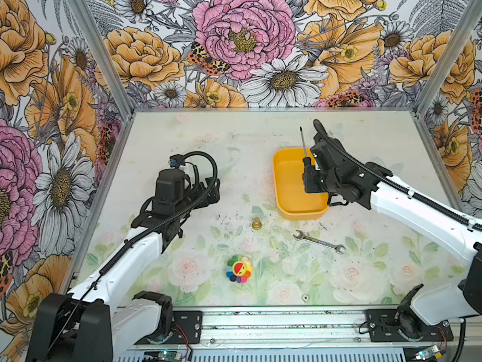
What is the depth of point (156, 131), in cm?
116.9
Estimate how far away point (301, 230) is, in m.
0.92
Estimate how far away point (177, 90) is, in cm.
121.1
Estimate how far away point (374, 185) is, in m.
0.57
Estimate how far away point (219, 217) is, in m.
0.95
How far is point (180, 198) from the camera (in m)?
0.69
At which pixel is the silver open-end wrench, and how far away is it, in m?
(301, 236), 0.903 m
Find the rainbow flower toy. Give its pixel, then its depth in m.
(240, 267), 0.834 m
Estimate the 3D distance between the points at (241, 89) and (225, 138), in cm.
20.5
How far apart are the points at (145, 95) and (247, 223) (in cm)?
67.2
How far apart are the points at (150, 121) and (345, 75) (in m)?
0.77
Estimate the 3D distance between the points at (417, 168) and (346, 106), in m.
0.38
